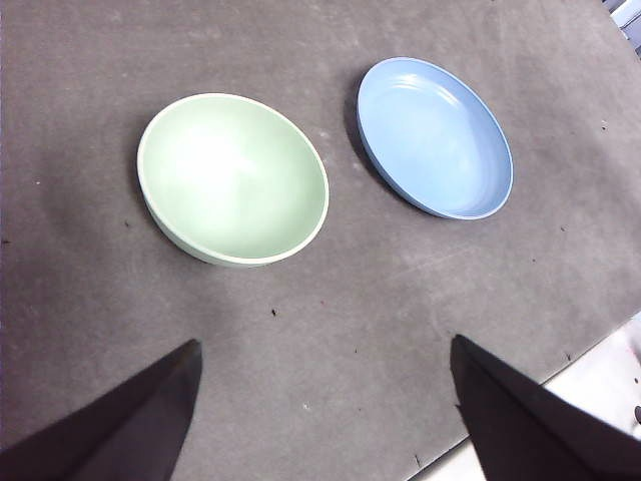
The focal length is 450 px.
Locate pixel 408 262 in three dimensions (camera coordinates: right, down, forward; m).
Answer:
(0.076, 0.020, 0.430)

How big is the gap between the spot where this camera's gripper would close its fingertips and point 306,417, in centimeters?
22.9

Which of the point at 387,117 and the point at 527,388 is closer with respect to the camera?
the point at 527,388

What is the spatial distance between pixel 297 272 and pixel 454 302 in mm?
160

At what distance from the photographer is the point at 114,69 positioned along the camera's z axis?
1.228 ft

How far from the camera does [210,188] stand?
0.360 metres

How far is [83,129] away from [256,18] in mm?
222

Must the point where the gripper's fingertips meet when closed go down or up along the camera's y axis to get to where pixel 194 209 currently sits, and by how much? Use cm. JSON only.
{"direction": "up", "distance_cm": 5.3}

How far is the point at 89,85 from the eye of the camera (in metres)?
0.358

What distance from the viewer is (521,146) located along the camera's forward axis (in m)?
0.588

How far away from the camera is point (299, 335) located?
0.353m

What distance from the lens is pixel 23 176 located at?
31.0 cm

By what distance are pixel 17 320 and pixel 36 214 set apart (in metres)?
0.072

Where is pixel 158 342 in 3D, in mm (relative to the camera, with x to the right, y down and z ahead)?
(-113, 68, 306)

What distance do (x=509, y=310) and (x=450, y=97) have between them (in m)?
0.257

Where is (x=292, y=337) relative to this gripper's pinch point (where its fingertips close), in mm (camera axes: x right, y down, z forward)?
(-28, 44, 226)

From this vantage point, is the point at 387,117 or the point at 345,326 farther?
the point at 387,117

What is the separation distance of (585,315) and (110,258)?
484mm

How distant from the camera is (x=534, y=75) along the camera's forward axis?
0.675 meters

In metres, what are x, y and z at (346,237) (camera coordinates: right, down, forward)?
(0.016, -0.003, 0.410)

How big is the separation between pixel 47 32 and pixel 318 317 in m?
0.312

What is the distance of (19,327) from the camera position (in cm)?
27.5

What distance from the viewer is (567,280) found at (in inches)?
20.53

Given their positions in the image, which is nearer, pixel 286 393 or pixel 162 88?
pixel 286 393

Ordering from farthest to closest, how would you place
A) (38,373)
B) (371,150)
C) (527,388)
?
(371,150)
(38,373)
(527,388)

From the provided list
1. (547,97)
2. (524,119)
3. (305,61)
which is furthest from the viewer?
(547,97)

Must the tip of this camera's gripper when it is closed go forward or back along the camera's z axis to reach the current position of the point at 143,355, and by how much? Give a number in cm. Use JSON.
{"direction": "forward", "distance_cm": 17.5}
